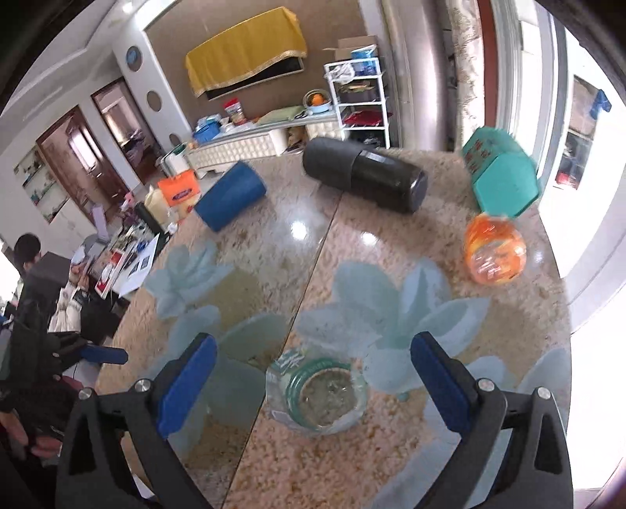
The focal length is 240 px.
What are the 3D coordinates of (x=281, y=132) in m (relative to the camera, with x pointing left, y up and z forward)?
(0.286, 1.159, 1.840)

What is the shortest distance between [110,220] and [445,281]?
4435 mm

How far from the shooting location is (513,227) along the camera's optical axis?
179 mm

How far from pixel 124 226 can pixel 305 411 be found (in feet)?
5.519

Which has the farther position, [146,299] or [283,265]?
[146,299]

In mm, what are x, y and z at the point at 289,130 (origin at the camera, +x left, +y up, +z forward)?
(222, 1189, 1873)

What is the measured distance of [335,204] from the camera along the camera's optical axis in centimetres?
34.8

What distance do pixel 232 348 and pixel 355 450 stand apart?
0.551ft

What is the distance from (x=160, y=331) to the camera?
29.0cm

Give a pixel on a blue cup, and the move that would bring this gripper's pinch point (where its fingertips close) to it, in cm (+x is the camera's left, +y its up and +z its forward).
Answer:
(231, 195), offset (13.5, 15.0, 22.9)

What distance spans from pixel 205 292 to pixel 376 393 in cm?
25.2

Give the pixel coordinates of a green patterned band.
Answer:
(318, 394)

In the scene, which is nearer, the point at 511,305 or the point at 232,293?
the point at 511,305

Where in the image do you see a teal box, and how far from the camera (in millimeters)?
(502, 172), 208 millimeters

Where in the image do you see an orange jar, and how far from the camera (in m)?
[495, 248], 0.178 m

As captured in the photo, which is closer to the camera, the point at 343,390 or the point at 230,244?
the point at 343,390

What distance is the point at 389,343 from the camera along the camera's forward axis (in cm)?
21.1

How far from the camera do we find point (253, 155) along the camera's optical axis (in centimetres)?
200.3

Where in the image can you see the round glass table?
(391, 461)

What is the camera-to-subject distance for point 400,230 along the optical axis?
288mm

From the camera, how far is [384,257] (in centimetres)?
27.2

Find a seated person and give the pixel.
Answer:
(27, 255)

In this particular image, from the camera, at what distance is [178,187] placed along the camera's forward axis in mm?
886
